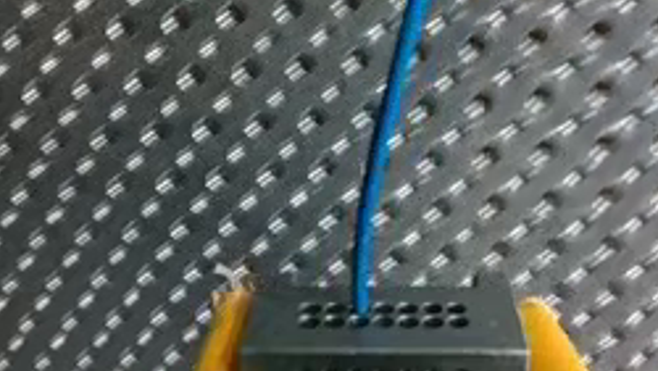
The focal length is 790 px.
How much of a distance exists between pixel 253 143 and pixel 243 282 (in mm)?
58

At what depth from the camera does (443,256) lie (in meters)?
0.30

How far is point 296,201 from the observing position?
301mm

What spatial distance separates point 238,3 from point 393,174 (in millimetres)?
81

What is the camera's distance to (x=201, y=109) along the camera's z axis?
0.951 feet

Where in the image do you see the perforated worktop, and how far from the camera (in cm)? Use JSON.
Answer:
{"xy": [9, 135], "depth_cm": 30.8}

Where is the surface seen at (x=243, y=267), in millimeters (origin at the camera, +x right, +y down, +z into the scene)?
(-34, 33, 317)

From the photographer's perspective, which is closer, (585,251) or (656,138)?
(656,138)

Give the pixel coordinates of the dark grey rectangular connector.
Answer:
(385, 327)

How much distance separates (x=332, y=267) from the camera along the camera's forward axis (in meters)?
0.31

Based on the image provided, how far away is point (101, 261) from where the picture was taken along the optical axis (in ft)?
1.07

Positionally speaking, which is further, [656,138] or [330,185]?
[330,185]

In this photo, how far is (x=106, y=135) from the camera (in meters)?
0.30

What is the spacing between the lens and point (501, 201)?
286 millimetres

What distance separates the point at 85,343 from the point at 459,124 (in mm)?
188

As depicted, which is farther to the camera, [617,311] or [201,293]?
[201,293]

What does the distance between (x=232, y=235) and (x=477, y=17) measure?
4.93 inches

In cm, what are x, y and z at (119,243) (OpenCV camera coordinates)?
(-8.3, 2.3, 32.1)

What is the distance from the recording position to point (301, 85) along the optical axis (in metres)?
0.28
